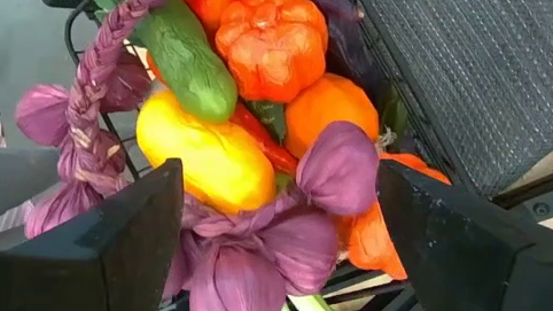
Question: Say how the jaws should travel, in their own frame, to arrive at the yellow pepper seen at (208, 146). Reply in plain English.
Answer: In gripper coordinates, the offset from the fingertips to the yellow pepper seen at (208, 146) is 36mm left, 43mm down and 105mm forward.

